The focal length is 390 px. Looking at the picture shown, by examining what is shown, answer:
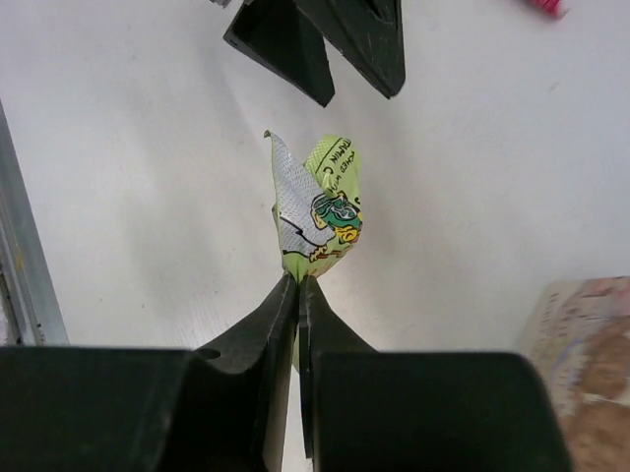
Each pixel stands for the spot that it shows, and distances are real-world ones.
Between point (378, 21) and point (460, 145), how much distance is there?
235 millimetres

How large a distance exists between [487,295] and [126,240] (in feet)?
1.10

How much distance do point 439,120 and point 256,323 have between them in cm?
35.2

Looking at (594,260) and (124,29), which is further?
(124,29)

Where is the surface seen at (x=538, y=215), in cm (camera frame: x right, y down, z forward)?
(21.7, -2.5, 37.2)

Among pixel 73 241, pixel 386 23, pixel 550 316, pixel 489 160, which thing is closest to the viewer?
pixel 386 23

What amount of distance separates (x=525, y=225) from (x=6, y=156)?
50.4 centimetres

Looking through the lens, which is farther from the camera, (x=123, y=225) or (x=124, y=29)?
(x=124, y=29)

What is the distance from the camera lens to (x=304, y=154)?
374 mm

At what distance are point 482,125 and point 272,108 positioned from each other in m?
0.21

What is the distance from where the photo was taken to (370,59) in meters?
0.18

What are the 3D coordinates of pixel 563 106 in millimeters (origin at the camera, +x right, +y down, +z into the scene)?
(257, -140, 394)

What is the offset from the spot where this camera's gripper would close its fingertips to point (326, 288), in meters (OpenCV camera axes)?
(0.016, 0.026, 0.202)

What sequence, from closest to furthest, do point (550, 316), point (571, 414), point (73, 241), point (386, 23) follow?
point (386, 23), point (571, 414), point (550, 316), point (73, 241)

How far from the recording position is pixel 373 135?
380mm

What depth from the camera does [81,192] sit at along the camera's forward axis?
35.8cm

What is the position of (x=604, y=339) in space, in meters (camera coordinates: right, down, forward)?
(0.191, 0.065, 0.251)

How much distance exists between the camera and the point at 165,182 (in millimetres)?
363

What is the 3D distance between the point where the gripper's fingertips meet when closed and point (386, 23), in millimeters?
130

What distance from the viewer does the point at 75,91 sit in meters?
0.38

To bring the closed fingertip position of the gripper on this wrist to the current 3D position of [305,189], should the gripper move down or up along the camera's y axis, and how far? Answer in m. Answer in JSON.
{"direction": "up", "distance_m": 0.037}

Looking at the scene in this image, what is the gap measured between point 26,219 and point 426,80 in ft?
1.35

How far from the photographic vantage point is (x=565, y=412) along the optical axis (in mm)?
243

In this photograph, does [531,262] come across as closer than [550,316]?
No

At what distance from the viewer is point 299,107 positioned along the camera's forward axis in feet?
1.25

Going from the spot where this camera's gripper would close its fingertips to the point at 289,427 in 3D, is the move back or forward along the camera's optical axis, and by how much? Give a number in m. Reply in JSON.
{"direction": "back", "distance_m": 0.091}

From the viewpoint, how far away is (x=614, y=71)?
0.40 metres
